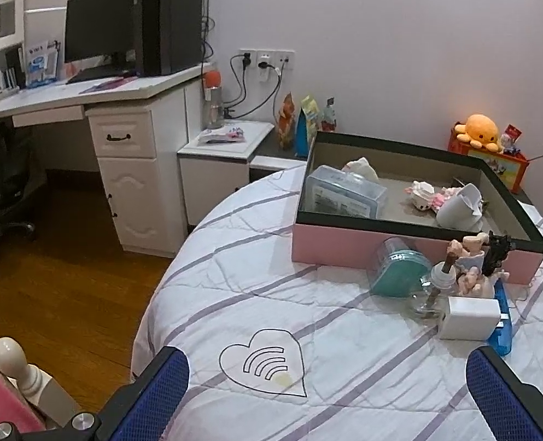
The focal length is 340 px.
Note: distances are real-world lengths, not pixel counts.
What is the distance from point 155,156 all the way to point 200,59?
53.6cm

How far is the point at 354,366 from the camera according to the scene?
23.8 centimetres

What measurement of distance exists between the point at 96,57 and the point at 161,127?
83.1 centimetres

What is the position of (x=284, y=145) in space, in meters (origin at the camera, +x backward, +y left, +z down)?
(-1.380, -0.049, -0.312)

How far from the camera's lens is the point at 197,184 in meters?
1.363

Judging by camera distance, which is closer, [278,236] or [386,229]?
[386,229]

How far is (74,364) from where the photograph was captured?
0.978 m

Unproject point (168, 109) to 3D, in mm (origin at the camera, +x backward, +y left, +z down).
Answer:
(-1173, 393, -415)

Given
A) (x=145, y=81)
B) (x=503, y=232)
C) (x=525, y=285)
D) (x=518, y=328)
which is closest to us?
(x=518, y=328)

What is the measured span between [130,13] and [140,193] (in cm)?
83.2

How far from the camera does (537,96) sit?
1.100 meters

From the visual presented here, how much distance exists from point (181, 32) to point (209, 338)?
1.299 metres

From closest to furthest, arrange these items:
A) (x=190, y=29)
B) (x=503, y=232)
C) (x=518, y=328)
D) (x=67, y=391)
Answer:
(x=518, y=328), (x=503, y=232), (x=67, y=391), (x=190, y=29)

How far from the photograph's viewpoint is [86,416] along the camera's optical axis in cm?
6.7

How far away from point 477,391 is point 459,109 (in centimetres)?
151.0

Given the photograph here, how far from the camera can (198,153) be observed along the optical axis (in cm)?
128.5

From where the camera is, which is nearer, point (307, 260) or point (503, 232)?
point (307, 260)

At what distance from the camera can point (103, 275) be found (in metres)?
1.347

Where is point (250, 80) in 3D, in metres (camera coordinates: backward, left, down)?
(-1.447, 0.111, -0.635)

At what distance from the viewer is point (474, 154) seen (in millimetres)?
1150

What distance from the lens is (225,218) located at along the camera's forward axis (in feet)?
1.341

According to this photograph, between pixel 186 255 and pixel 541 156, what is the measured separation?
1.682 m

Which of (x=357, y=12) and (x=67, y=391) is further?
(x=357, y=12)
